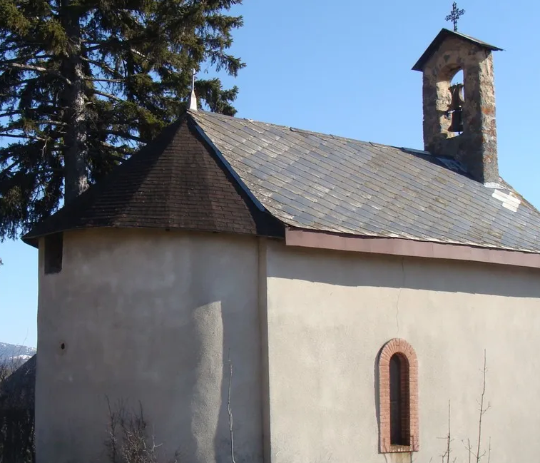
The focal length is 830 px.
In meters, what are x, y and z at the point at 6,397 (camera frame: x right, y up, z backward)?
(-5.54, -3.49, -17.48)

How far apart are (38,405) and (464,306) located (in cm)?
700

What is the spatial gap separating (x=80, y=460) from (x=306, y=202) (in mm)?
5047

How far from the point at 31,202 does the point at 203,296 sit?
760 centimetres

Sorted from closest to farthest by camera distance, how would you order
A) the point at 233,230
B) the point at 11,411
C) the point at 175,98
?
the point at 233,230
the point at 11,411
the point at 175,98

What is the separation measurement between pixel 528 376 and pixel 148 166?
7.42 meters

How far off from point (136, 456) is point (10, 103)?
9513mm

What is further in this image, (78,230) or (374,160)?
(374,160)

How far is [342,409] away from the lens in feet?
38.9

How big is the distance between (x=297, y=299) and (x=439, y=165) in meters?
6.67

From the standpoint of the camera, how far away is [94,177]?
721 inches

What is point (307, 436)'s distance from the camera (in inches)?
452

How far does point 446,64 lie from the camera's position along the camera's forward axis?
18.4 metres

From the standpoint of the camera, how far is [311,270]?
11.9 meters

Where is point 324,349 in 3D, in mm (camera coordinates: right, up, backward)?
(777, -1686, -11839)

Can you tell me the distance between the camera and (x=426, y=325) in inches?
513

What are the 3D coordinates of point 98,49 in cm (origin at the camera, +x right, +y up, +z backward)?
(-366, 387, -1780)

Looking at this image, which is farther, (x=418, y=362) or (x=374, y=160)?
(x=374, y=160)

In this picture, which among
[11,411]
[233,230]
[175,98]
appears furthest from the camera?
[175,98]

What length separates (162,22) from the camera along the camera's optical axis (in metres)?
16.8

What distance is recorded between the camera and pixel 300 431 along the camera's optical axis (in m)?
11.4

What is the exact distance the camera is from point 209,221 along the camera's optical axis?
1155 cm

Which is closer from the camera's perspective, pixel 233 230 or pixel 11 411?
pixel 233 230
